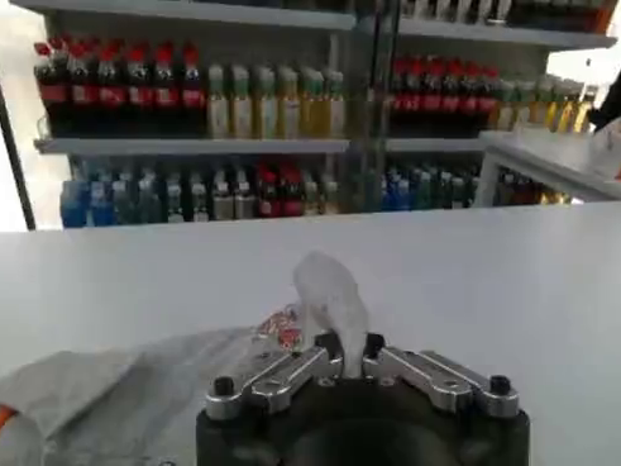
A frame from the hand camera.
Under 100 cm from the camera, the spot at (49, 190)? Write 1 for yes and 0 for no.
0

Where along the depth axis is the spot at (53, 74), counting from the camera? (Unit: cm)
Approx. 112 cm

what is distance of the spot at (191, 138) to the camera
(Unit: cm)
Approx. 122 cm

